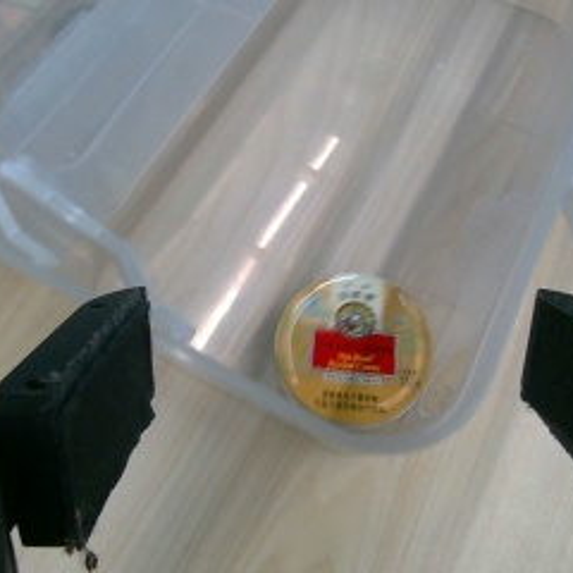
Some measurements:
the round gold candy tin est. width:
7.0 cm
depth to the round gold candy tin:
23.0 cm
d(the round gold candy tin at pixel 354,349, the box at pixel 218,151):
14.8 cm
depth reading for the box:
30.4 cm
